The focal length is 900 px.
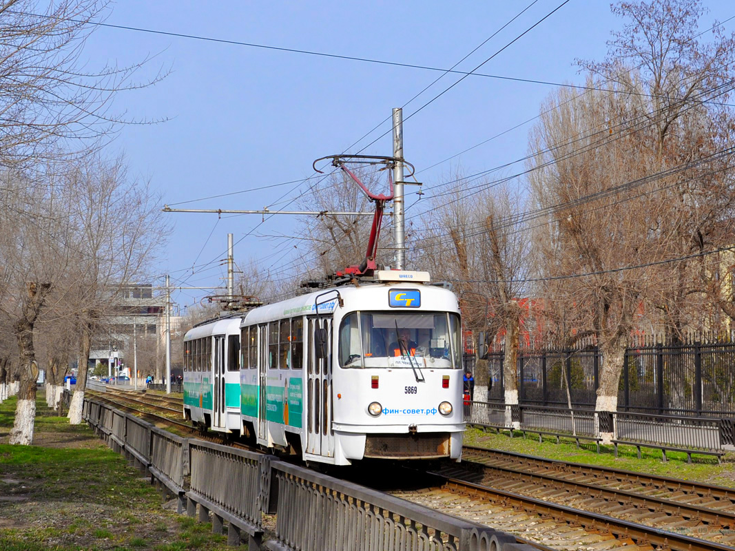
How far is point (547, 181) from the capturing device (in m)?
36.4

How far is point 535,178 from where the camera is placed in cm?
3823

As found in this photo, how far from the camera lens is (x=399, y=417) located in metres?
13.6

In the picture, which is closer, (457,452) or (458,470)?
(457,452)

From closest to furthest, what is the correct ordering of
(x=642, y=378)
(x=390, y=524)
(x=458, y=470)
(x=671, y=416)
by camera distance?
(x=390, y=524) → (x=458, y=470) → (x=671, y=416) → (x=642, y=378)

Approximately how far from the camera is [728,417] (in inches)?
792

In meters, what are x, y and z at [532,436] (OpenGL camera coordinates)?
(4.57, -4.44, -24.83)

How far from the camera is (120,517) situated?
1141 centimetres

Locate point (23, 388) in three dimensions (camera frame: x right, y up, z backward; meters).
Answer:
(-8.80, -2.90, -22.99)

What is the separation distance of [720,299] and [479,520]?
72.4ft

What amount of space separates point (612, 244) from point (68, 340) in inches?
908

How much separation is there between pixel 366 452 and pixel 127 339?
60209 millimetres

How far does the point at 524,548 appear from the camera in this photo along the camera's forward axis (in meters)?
4.41

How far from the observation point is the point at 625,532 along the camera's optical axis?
992 cm

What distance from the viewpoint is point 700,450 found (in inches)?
701

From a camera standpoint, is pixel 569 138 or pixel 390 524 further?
pixel 569 138

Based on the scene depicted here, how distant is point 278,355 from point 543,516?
700 cm

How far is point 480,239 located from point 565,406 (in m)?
7.53

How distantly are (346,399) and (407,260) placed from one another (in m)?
23.9

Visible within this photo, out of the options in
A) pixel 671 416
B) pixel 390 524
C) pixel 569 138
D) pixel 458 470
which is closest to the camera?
pixel 390 524

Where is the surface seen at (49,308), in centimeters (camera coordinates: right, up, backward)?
(-862, -89, -2440)

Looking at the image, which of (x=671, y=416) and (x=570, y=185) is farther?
(x=570, y=185)

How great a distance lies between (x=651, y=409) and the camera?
2374cm
